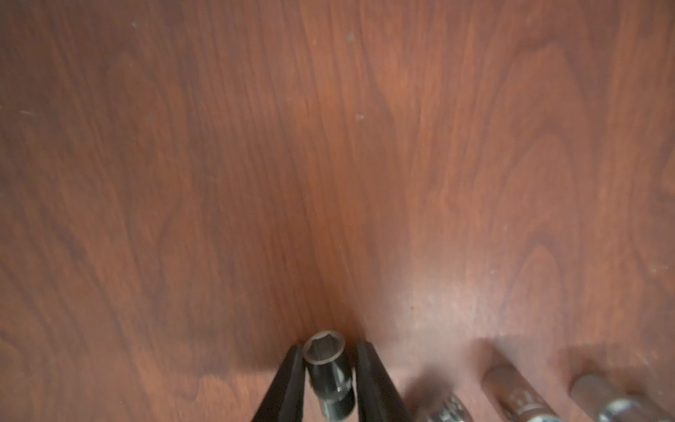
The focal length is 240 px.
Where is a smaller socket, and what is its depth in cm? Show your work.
Location: (329, 368)
Opposite edges: (310, 381), (351, 371)
Size in pixels = √((351 − 310)² + (381 − 371)²) = 42 px
Actual size ≈ 1.5 cm
Depth = focal length × actual size ÷ size in pixels = 240 × 1.5 ÷ 42 = 8.6 cm
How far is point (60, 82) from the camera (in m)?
0.08
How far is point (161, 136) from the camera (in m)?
0.08
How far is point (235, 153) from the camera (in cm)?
8.2
